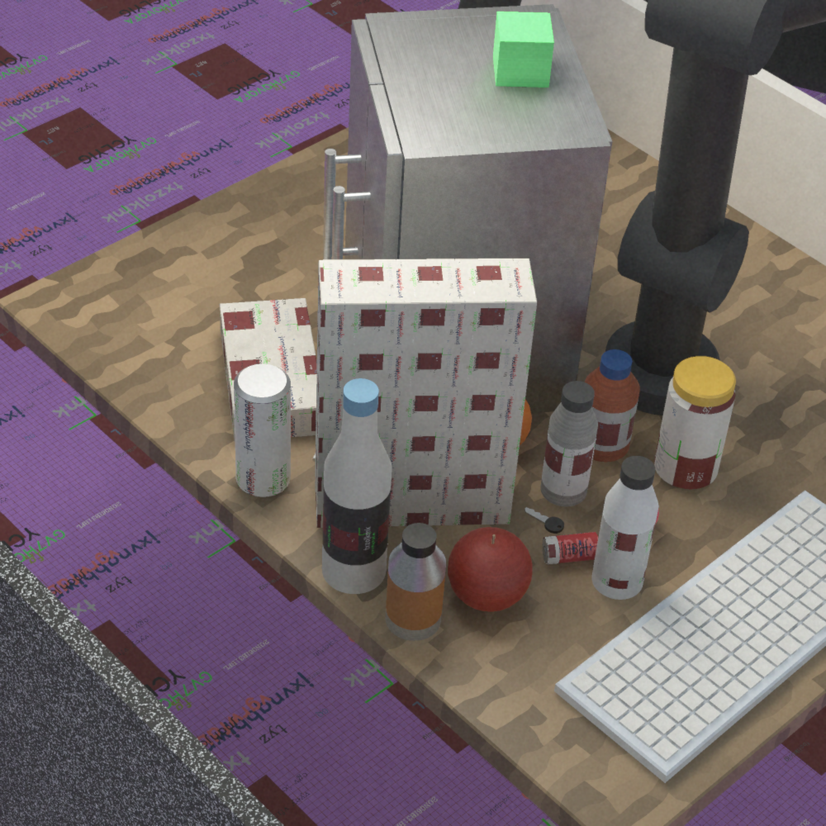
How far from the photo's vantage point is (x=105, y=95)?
10.956ft

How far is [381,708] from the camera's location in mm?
2407

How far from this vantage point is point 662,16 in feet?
5.29

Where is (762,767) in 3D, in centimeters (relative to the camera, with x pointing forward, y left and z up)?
(237.0, -44.0, -44.6)

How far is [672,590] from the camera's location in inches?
69.34

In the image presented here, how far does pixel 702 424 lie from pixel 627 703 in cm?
29.4

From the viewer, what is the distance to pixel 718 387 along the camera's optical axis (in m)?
1.77

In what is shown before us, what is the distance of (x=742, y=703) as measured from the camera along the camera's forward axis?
1653 mm

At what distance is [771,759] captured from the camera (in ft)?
7.81

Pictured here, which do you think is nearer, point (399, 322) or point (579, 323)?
point (399, 322)

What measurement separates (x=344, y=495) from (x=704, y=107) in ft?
1.54

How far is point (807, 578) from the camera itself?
175.7cm

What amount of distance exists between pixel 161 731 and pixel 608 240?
970 mm

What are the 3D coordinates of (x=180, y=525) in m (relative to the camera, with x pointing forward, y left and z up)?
(2.615, 0.323, -0.157)

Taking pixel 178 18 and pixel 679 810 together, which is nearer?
pixel 679 810

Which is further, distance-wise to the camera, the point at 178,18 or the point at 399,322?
the point at 178,18

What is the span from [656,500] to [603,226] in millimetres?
546

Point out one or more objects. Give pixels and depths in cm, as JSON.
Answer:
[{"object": "bottle", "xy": [614, 405], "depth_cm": 182.3}]
